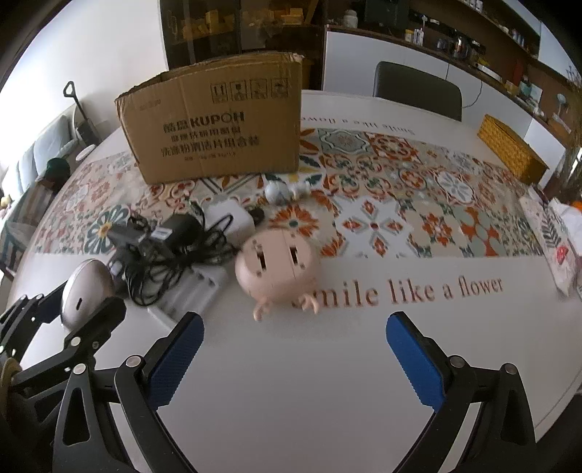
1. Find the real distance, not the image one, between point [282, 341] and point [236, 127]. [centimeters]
22.7 centimeters
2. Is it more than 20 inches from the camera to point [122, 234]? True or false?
False
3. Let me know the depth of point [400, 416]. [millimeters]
130 millimeters
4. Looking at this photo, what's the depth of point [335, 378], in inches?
6.0 inches
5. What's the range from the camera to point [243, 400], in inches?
5.6 inches
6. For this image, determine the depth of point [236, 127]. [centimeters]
22.2 centimeters
